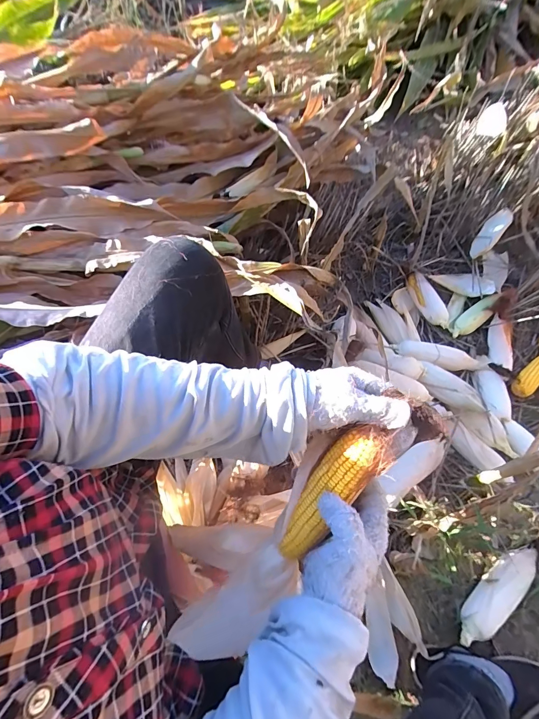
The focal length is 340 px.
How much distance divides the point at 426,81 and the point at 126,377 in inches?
61.79

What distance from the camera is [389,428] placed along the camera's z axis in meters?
0.336

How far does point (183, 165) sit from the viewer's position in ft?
2.617

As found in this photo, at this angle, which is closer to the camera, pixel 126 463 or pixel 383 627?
pixel 126 463

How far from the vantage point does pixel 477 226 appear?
972 mm

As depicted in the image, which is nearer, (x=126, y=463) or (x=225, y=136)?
(x=126, y=463)

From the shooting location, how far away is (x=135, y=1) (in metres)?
1.665

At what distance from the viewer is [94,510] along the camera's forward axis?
25.8 centimetres

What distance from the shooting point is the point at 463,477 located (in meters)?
0.773

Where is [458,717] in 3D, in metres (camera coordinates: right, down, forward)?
(0.219, 0.416, 0.394)

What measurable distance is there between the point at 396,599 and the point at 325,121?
111.0 centimetres

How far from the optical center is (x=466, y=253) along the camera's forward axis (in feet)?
3.303

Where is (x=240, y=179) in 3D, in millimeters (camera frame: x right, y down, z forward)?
(-67, -421, 796)

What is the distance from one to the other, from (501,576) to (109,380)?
0.774 meters

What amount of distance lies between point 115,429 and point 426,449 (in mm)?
675

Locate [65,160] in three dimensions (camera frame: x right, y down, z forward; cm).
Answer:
(-43.1, -42.1, 71.8)

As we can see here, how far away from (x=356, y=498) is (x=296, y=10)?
174.9 centimetres

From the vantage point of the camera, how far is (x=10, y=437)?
9.77 inches

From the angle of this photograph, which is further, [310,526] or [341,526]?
[310,526]

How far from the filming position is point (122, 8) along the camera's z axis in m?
1.623

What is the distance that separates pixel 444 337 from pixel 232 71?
2.969 feet

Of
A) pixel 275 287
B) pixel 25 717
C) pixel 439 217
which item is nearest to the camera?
pixel 25 717

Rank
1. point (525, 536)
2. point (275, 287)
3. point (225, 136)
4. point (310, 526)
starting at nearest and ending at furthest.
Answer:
point (310, 526), point (275, 287), point (525, 536), point (225, 136)
